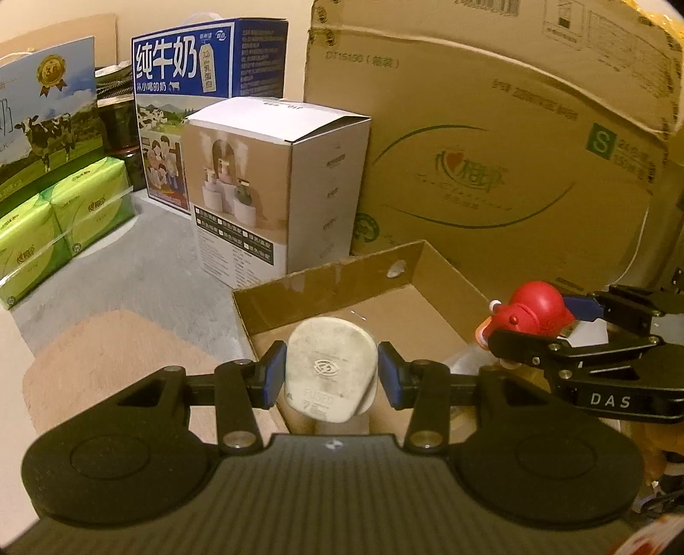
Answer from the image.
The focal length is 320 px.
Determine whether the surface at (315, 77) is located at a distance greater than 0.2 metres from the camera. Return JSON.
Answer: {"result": true}
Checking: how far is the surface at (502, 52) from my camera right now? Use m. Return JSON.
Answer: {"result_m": 0.200}
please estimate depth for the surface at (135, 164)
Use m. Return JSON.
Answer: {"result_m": 0.441}
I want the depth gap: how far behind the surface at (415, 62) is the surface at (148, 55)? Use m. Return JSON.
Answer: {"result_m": 0.056}
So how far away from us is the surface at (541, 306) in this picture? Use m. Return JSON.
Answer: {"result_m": 0.173}
